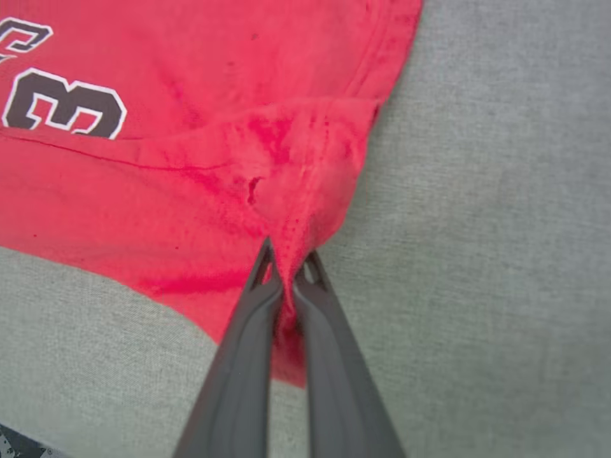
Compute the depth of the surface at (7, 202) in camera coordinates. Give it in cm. 16.7 cm
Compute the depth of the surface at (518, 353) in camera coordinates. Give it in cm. 13.9 cm
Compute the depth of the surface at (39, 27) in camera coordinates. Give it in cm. 17.9 cm
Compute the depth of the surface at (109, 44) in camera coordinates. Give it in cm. 17.2 cm
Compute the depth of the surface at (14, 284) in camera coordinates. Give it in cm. 17.2 cm
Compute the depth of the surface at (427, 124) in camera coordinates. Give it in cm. 15.0 cm
